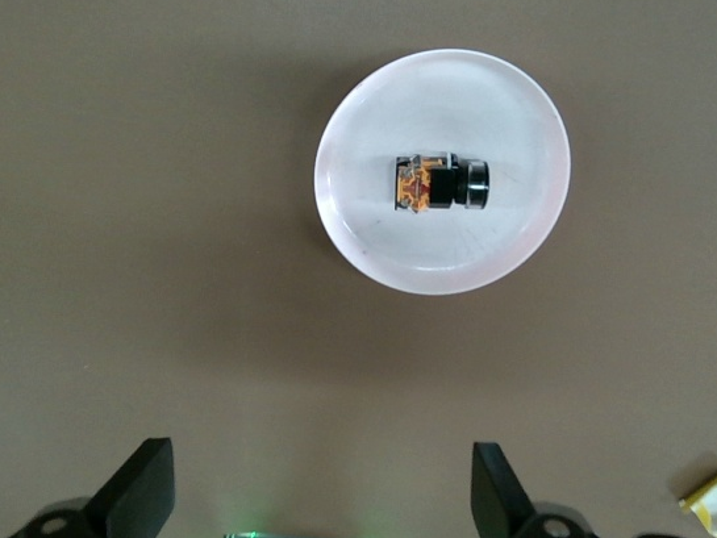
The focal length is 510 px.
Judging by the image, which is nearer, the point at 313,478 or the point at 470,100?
the point at 470,100

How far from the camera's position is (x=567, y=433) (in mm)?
508

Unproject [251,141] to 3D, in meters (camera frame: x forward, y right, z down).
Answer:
(0.377, -0.079, -0.094)

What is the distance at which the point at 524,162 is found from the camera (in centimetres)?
37.6

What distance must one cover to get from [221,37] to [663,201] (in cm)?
35.0

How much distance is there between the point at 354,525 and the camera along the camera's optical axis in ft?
1.91

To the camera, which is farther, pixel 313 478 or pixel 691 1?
pixel 313 478

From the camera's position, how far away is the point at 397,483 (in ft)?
1.79

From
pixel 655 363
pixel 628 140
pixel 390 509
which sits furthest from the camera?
pixel 390 509

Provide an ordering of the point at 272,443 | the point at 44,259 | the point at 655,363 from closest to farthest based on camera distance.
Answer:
the point at 44,259 → the point at 655,363 → the point at 272,443

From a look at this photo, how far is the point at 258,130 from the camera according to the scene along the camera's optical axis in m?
0.37

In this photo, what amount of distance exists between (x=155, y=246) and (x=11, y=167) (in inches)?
4.74

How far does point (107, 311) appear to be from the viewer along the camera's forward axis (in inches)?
17.69

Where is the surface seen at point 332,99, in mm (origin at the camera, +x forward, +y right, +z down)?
(362, -19, -121)

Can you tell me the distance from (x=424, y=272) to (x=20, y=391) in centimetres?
40.9

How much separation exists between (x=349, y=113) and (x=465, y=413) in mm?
308

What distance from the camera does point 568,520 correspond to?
0.11 m

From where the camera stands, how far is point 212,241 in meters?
0.42

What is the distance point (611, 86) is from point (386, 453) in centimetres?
39.1

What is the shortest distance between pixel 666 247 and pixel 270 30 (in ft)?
1.14

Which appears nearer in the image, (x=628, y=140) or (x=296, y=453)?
(x=628, y=140)

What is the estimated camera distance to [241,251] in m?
0.42

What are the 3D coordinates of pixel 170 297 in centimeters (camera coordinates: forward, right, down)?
(44.2, -16.3, 2.5)
